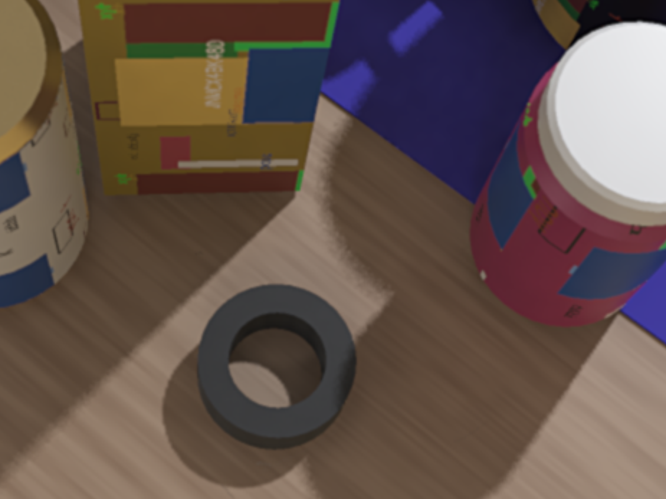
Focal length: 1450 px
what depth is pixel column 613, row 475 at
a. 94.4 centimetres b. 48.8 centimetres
b. 48.8 centimetres
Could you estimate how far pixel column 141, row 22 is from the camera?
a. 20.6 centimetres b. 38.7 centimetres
b. 38.7 centimetres
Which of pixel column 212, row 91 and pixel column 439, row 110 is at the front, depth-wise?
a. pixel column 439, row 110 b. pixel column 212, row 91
b. pixel column 212, row 91
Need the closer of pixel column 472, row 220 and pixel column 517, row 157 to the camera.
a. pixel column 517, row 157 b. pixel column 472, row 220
a. pixel column 517, row 157
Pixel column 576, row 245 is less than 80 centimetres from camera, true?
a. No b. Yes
b. Yes
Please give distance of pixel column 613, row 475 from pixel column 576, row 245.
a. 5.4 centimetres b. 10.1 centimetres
b. 10.1 centimetres
